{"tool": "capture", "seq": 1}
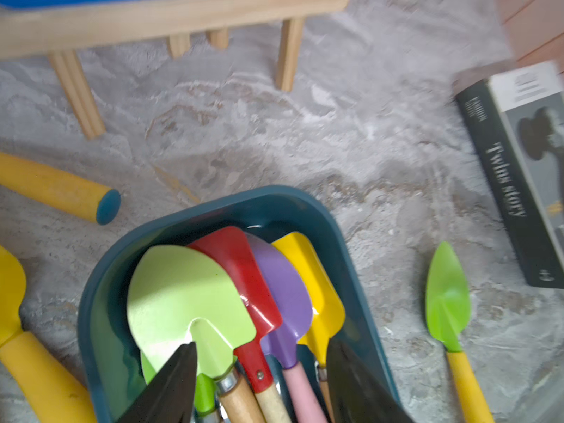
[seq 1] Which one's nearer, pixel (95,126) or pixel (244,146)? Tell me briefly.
That would be pixel (95,126).
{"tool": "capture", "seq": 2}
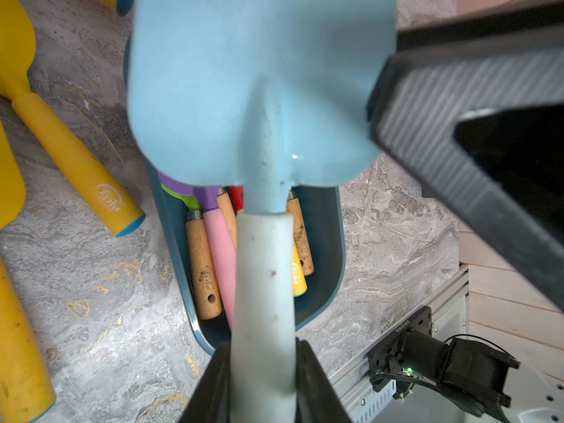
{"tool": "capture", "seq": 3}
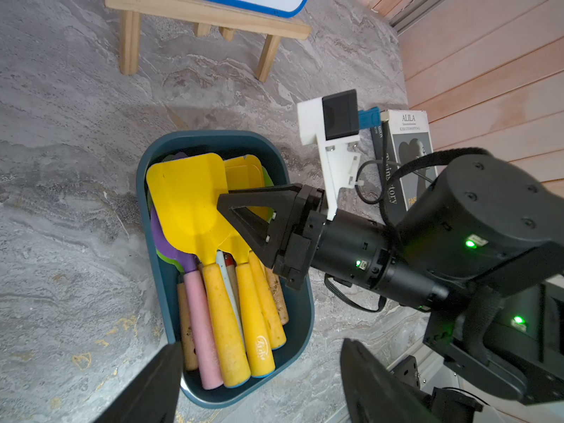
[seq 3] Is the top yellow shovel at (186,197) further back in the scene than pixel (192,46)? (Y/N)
N
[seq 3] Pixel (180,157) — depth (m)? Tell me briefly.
I'd estimate 0.231 m.
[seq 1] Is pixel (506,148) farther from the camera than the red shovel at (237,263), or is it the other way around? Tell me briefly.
Pixel (506,148) is the farther one.
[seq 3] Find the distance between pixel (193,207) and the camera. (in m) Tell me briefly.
Close to 0.217 m.
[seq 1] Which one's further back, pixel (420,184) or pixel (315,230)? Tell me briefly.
That's pixel (420,184).
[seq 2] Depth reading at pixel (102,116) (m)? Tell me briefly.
The depth is 0.172 m.
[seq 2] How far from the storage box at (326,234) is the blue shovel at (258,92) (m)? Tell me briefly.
About 0.204 m.
